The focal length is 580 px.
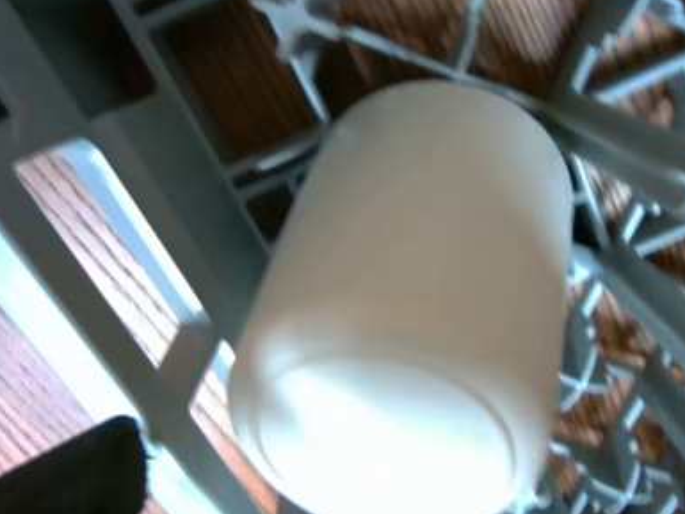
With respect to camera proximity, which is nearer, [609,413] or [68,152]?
[68,152]

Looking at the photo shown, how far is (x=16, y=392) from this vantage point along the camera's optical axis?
8.96 inches

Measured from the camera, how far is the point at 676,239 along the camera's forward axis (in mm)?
178

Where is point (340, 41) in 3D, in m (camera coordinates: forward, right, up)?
(0.172, 0.000, 0.064)

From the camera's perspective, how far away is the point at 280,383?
0.095 meters

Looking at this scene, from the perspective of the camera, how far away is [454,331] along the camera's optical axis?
0.289 feet

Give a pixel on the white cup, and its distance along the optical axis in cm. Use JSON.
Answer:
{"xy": [410, 306], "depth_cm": 9.0}

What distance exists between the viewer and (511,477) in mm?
92

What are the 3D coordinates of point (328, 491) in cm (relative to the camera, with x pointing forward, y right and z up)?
(10.2, -0.2, -4.1)

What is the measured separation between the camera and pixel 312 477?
0.101 meters

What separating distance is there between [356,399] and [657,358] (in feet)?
0.501

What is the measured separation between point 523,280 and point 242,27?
4.78 inches

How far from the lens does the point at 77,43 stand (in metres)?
0.153

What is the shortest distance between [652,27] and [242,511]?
0.173 m

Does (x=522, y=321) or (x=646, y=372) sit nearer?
(x=522, y=321)

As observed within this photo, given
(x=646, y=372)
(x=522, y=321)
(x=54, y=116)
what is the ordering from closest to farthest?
1. (x=522, y=321)
2. (x=54, y=116)
3. (x=646, y=372)

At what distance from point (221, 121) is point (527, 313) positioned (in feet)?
0.410

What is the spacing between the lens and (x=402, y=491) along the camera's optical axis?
98 mm
